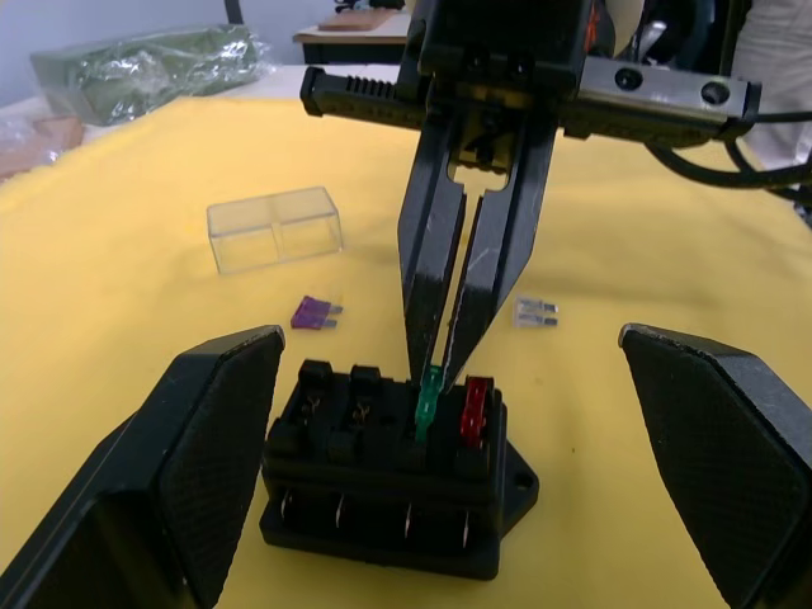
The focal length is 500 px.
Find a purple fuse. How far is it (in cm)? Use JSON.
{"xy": [314, 312], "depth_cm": 21.8}
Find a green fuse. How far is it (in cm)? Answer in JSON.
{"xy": [429, 401], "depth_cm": 12.8}
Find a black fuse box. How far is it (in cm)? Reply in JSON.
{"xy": [392, 487], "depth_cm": 12.4}
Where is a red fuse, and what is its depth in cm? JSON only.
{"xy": [475, 409], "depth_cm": 12.8}
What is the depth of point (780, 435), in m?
0.060
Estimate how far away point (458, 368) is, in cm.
12.7
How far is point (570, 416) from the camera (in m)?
0.163
